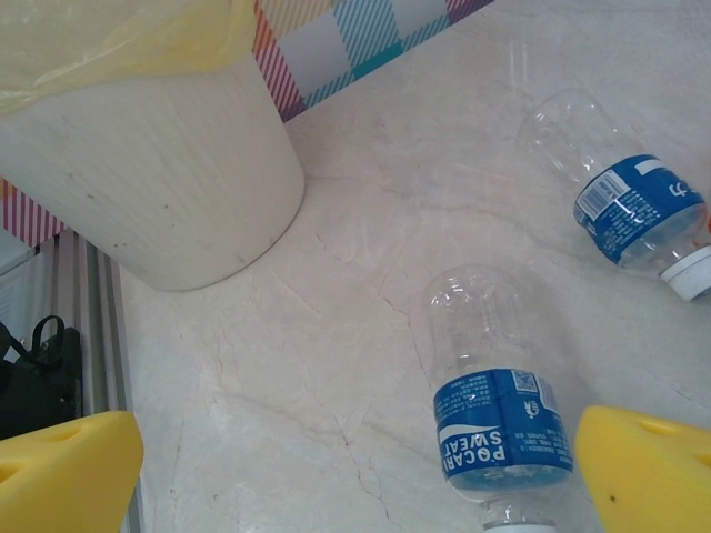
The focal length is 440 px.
- Panning which way, left or right, would be a mistake if you want the white cap seen at (687, 277) centred in the shot?
= left
- Going to the white cap seen at (687, 277) and then back again, does the gripper move leftward first, in the camera's view?
= no
